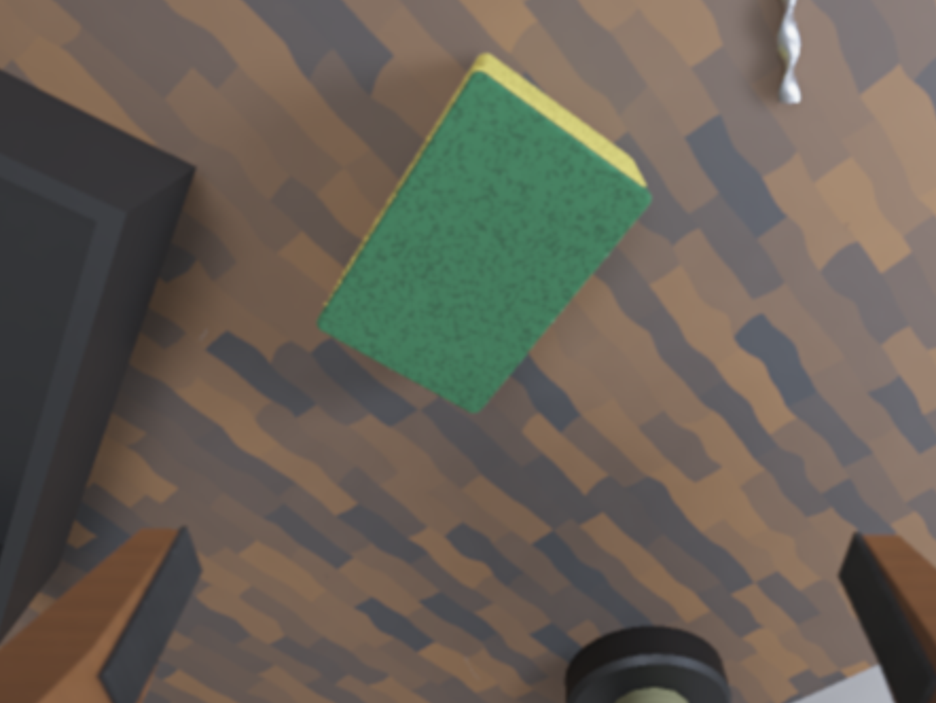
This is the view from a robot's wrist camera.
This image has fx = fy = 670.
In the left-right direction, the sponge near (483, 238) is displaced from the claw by 13 mm left.
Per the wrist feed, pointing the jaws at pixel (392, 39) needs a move up.
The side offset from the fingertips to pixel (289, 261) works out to 90 mm left.
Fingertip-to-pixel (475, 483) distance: 204 mm.
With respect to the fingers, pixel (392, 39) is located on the left.
